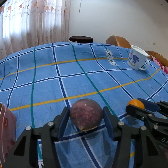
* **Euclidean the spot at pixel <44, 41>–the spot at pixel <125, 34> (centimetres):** 218
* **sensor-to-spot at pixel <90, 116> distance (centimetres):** 10
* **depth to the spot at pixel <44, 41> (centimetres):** 120
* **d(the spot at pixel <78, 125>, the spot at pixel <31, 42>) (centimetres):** 137
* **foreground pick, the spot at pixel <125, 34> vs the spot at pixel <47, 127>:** spot at pixel <47, 127>
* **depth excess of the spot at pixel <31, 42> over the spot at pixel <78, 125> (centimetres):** 82
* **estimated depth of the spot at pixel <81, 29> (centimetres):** 195
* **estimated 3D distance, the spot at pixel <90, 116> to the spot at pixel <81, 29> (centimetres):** 249
